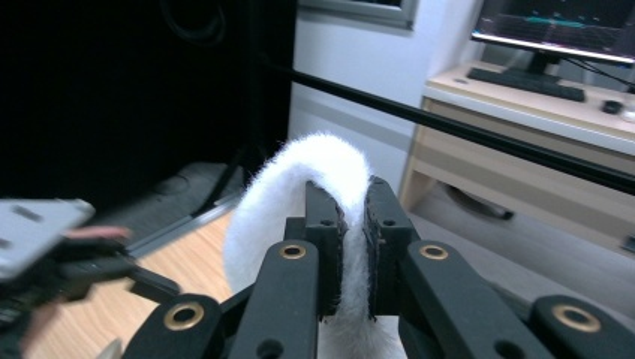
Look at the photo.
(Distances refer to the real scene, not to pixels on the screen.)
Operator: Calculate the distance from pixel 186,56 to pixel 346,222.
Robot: 64.4 inches
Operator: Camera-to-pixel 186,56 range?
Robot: 58.9 inches
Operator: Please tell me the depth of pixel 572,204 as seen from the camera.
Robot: 44.9 inches
